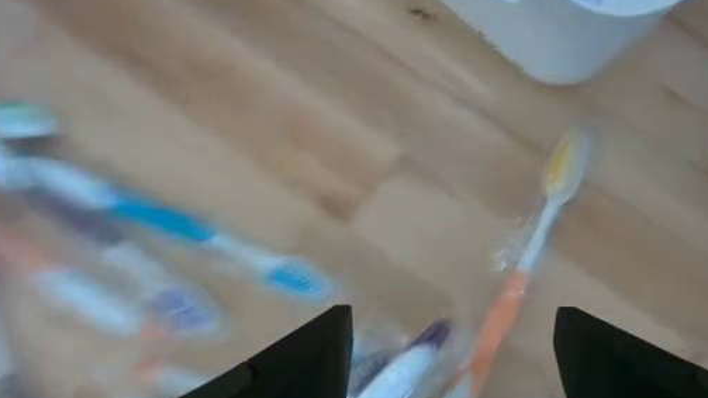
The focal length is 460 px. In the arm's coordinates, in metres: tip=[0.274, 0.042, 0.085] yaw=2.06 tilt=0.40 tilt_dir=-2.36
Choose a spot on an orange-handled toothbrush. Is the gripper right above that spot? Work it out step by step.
Orange-handled toothbrush: pixel (513, 297)
Going straight down, the gripper lands at: (461, 293)
Error right in the image ≈ 0.023 m
Error up in the image ≈ -0.001 m
Image right, in the arm's axes = (cos(yaw), sin(yaw)) = (cos(2.06), sin(2.06)) = (-0.470, 0.883)
Image up, in the arm's axes = (-sin(yaw), cos(yaw)) = (-0.883, -0.470)
Move = error right · image right + error up · image up = 0.023 · (-0.470, 0.883) + (-0.001) · (-0.883, -0.470) = (-0.010, 0.021) m
New position = tip + move = (0.274, 0.042) + (-0.010, 0.021) = (0.264, 0.063) m
Length of the move = √((-0.010)² + 0.021²) = 0.023 m
Lined up (within 0.02 m)? 0.023 ≥ 0.02, so no
